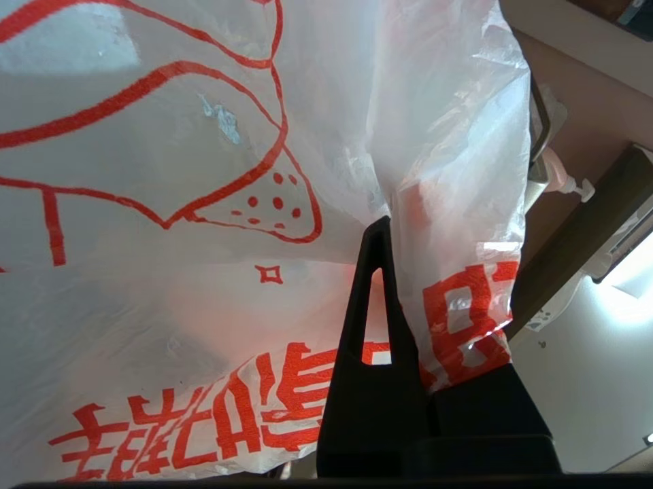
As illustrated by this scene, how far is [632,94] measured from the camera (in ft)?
2.531

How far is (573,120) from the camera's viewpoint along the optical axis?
0.835 m

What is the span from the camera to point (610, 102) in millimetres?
795

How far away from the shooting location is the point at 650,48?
2.325 feet

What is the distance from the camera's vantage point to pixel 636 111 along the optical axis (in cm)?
78.9

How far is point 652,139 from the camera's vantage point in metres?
0.809

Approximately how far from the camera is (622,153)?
0.847 m

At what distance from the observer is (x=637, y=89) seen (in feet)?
2.491

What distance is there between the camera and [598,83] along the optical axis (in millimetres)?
782
